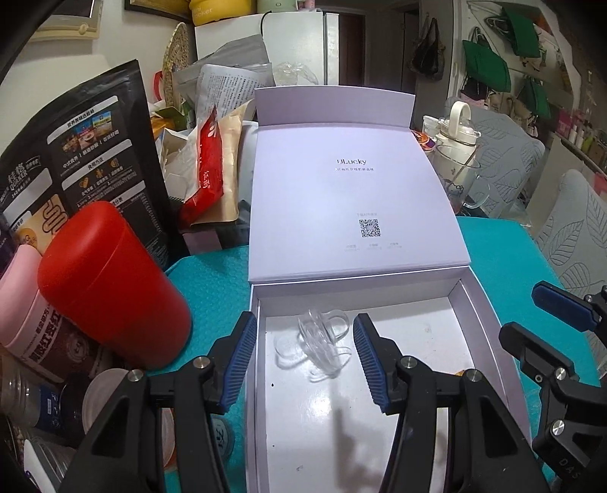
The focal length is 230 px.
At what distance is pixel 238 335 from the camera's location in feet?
0.315

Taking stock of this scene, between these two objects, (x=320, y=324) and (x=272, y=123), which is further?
(x=272, y=123)

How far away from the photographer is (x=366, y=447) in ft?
0.458

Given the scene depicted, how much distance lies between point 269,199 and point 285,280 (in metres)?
0.085

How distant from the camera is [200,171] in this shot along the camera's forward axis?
0.237 metres

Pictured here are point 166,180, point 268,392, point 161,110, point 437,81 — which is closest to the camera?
point 268,392

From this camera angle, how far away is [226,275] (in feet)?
0.853

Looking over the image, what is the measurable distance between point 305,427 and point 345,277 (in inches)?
5.33

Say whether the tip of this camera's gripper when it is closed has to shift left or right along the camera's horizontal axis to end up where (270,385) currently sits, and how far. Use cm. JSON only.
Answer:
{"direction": "left", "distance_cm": 2.8}

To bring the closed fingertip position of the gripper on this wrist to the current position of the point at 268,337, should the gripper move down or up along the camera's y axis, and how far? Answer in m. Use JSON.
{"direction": "down", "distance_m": 0.044}

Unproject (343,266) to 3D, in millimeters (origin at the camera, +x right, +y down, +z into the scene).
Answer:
(35, 9, 197)

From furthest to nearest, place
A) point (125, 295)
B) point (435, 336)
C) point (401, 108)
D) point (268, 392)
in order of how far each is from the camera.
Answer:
1. point (401, 108)
2. point (435, 336)
3. point (268, 392)
4. point (125, 295)

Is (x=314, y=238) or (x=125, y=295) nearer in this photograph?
(x=125, y=295)

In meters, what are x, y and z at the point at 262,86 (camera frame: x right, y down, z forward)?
(-0.067, -0.286, 0.313)

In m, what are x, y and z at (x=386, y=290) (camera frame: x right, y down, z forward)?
(0.081, 0.033, 0.211)

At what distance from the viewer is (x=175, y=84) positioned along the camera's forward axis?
0.324 m

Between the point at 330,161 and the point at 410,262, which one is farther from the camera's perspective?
the point at 330,161

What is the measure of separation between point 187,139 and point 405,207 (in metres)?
0.279

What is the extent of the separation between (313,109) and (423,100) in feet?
7.113

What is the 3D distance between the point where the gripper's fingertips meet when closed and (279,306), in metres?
0.089

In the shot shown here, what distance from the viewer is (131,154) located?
6.67 inches

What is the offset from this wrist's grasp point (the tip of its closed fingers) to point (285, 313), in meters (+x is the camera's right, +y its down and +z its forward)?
(-0.017, 0.022, 0.095)

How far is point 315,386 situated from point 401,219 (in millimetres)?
178

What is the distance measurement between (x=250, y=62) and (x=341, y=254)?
0.390 meters

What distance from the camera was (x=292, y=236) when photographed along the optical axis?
0.685 feet

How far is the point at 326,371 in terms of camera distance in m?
0.191

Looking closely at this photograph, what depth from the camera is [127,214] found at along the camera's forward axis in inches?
7.42
